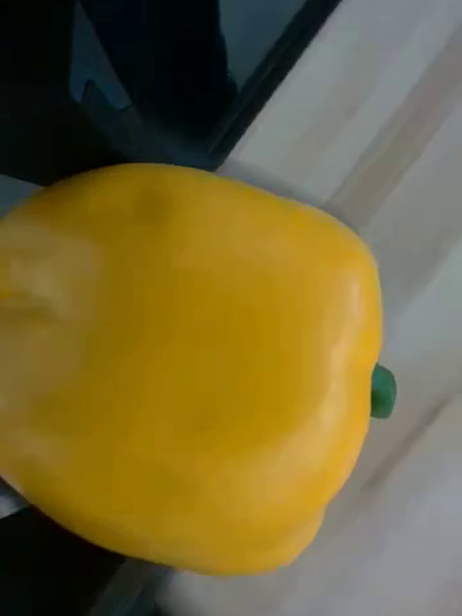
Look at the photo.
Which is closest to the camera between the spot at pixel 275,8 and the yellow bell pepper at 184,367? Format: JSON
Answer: {"answer": "yellow bell pepper at 184,367"}
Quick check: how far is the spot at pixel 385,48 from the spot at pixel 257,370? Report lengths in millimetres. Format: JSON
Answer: {"answer_mm": 269}
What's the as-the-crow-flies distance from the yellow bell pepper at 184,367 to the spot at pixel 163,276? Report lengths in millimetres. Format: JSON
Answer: {"answer_mm": 14}
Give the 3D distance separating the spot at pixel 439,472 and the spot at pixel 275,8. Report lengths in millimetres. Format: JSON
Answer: {"answer_mm": 314}
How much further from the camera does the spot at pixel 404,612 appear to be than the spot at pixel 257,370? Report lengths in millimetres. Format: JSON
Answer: {"answer_mm": 142}
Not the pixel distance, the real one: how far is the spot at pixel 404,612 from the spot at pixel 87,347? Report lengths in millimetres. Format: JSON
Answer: {"answer_mm": 228}
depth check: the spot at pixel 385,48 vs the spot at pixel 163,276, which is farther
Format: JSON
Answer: {"answer": "spot at pixel 385,48"}
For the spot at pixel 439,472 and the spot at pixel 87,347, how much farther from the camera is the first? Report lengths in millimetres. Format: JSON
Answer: {"answer_mm": 144}
